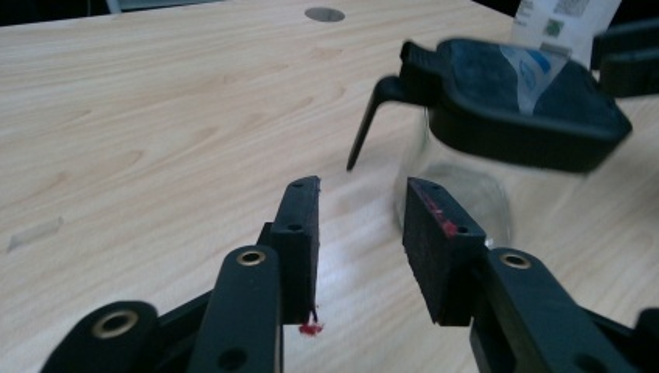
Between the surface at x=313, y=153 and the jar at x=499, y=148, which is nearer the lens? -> The jar at x=499, y=148
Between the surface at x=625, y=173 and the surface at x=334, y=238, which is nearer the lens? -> The surface at x=334, y=238
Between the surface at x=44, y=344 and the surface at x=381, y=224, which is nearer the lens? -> The surface at x=44, y=344
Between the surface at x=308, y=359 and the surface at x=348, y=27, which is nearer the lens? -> The surface at x=308, y=359
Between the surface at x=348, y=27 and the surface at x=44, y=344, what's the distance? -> 0.385 meters
